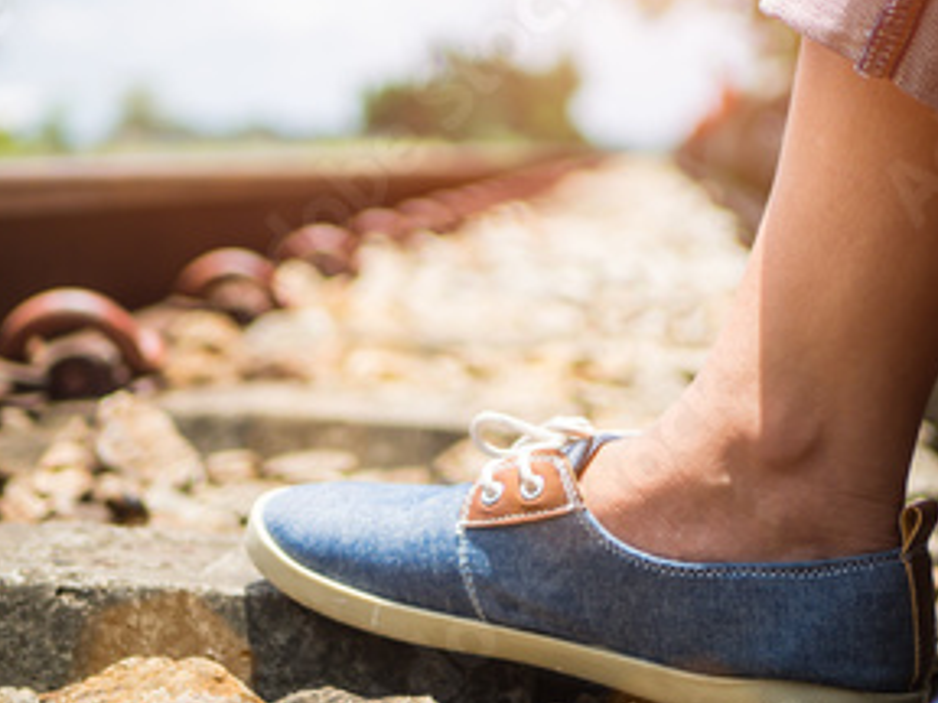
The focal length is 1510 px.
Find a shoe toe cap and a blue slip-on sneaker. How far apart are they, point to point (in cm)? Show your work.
Shoe toe cap: at (376, 538), depth ≈ 58.5 cm
Blue slip-on sneaker: at (607, 590), depth ≈ 55.9 cm
Difference across the image ≈ 8.8 cm
Depth difference = 58.5 - 55.9 = 2.6 cm
Total distance = √(difference across the image² + depth difference²) = √(8.8² + 2.6²) = 9.2 cm
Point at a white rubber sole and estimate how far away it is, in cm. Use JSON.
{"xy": [581, 655], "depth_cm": 56.6}
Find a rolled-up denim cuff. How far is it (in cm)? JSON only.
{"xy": [933, 27], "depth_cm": 50.9}
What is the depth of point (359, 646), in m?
0.611
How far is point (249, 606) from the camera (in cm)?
61.1
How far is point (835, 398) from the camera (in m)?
0.537
